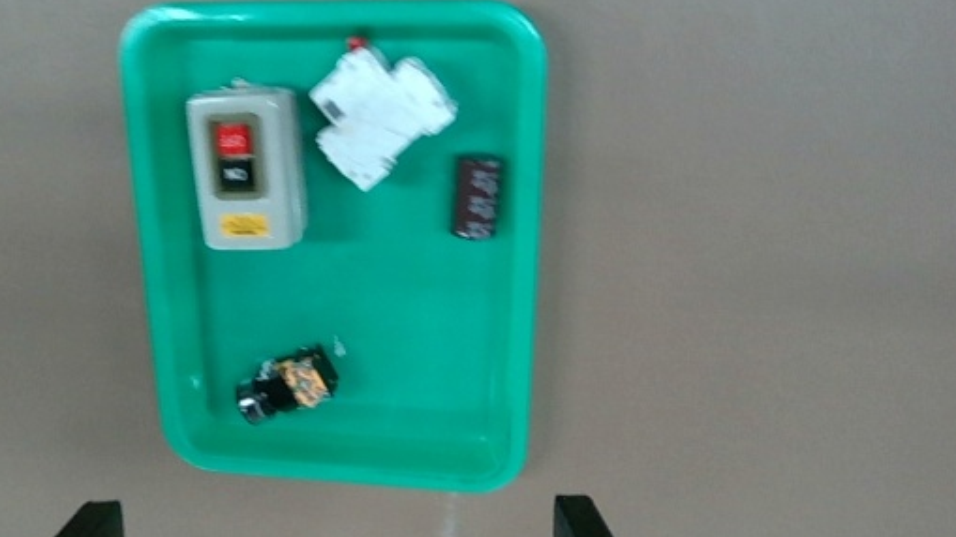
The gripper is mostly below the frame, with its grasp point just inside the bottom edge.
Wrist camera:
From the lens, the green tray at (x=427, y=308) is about 50.5 cm away.
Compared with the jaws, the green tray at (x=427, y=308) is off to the right.
